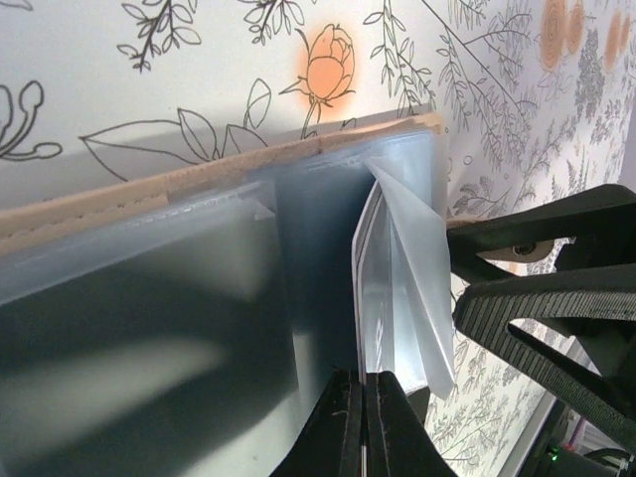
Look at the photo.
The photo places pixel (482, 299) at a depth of 4.9 in.
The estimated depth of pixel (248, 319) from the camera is 3.7 in.
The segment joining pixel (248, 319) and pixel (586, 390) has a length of 4.3 in.
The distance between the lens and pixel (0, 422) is 2.4 in.
